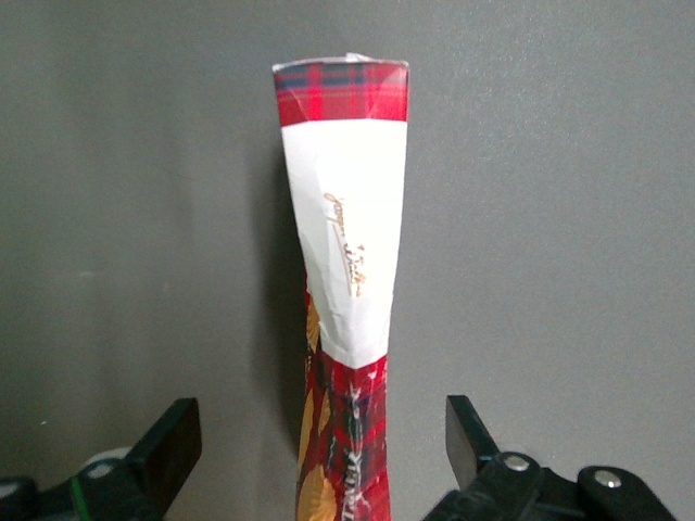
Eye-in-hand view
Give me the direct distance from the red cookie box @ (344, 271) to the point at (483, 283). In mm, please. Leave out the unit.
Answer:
135
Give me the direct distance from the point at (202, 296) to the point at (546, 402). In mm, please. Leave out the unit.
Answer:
209
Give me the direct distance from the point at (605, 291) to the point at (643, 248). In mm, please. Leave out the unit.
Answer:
31
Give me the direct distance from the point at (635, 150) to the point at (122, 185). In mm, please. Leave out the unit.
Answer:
278
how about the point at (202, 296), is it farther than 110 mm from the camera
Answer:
Yes
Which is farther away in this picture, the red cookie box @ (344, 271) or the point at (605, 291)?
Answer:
point at (605, 291)
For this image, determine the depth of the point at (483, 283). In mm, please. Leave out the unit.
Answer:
235
